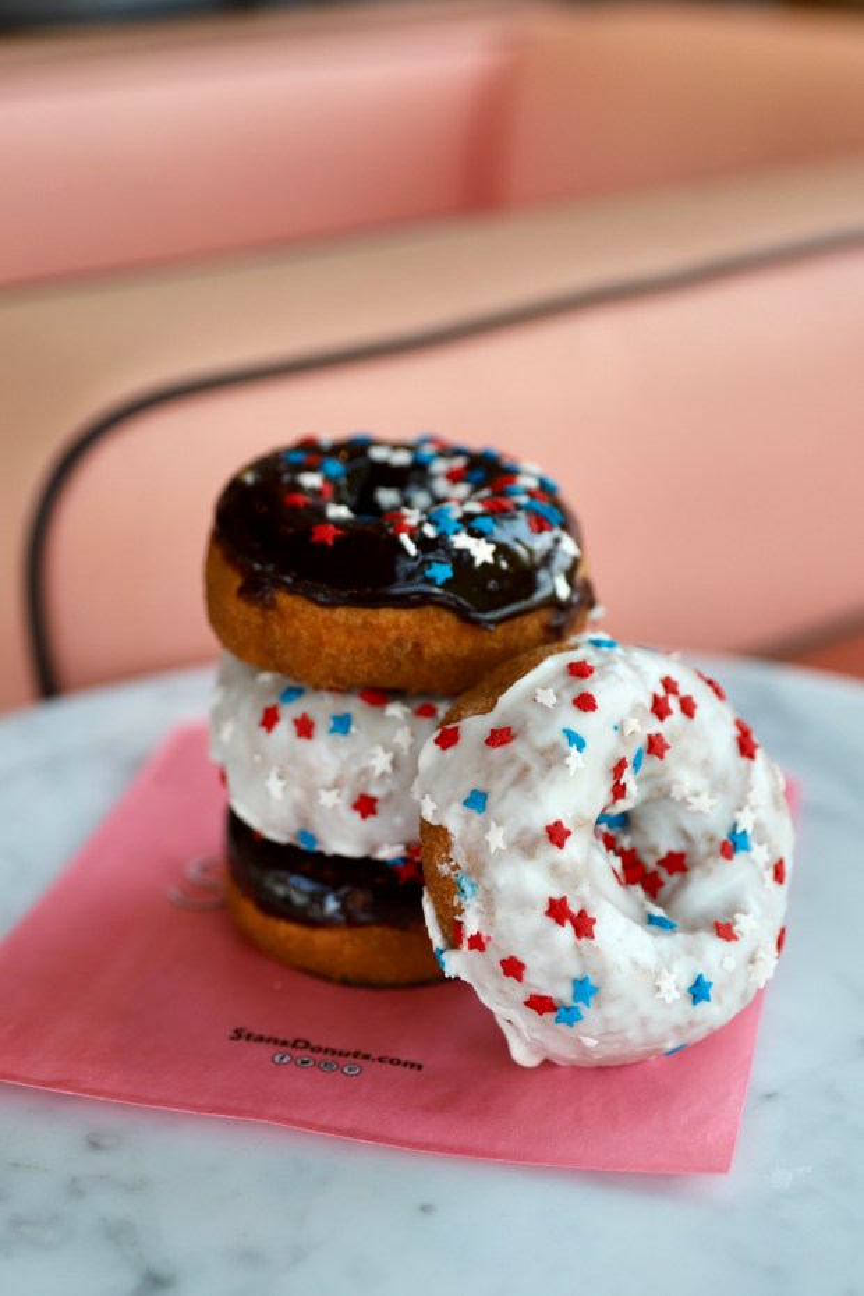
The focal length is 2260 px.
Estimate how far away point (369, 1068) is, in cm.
50.1
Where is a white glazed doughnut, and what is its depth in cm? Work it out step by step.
Location: (604, 856)
Edges: (579, 638), (629, 1061)
Span in pixels = √((629 − 579)² + (1061 − 638)²) = 426 px
Real span ≈ 9.1 cm
Distance from the camera = focal length × real span ÷ span in pixels = 2260 × 9.1 ÷ 426 = 48.3 cm
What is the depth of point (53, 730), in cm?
65.0
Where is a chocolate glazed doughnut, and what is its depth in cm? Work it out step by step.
Location: (390, 565)
Edges: (206, 565), (583, 565)
Span in pixels = 583 − 206 = 377 px
Real span ≈ 8.5 cm
Distance from the camera = focal length × real span ÷ span in pixels = 2260 × 8.5 ÷ 377 = 51.0 cm
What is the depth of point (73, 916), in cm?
56.2
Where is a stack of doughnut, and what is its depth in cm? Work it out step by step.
Location: (365, 670)
Edges: (290, 963), (428, 436)
Span in pixels = √((428 − 290)² + (963 − 436)²) = 545 px
Real span ≈ 12.5 cm
Distance from the camera = focal length × real span ÷ span in pixels = 2260 × 12.5 ÷ 545 = 51.8 cm
